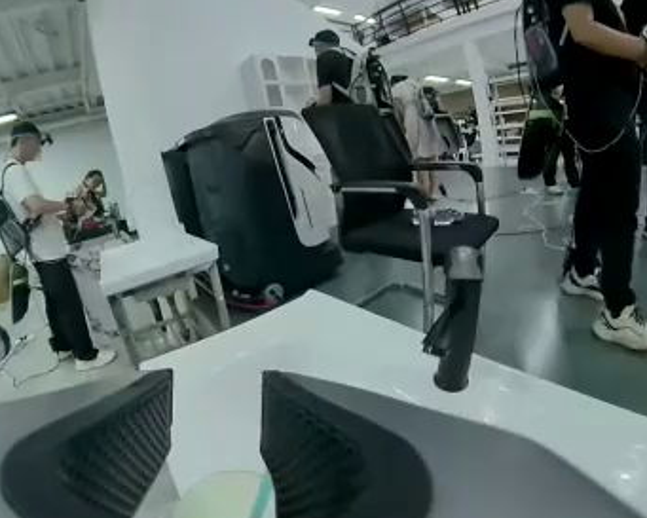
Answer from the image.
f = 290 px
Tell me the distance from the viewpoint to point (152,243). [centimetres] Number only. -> 127.7
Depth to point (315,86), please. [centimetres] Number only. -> 289.6
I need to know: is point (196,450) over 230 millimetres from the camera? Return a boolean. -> True
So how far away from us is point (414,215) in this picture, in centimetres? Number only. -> 129.3
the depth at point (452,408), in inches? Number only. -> 14.5
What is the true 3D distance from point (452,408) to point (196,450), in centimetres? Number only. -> 33.1
